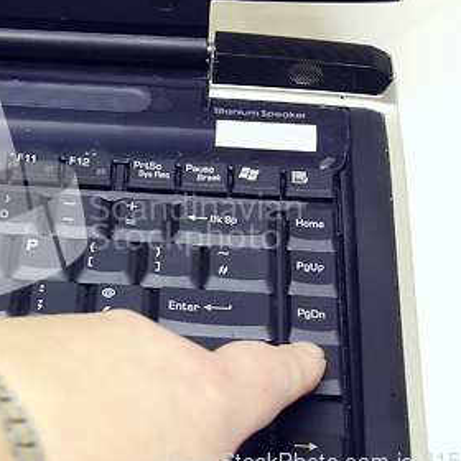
### closer to camera: the black keyboard key at x=216, y=313 or the beaded bracelet?
the beaded bracelet

### Next: overall length of the black keyboard key at x=216, y=313.
35 millimetres

### I need the actual distance from the beaded bracelet at x=2, y=404 to the black keyboard key at x=216, y=313, not the on-screen one.
109 millimetres

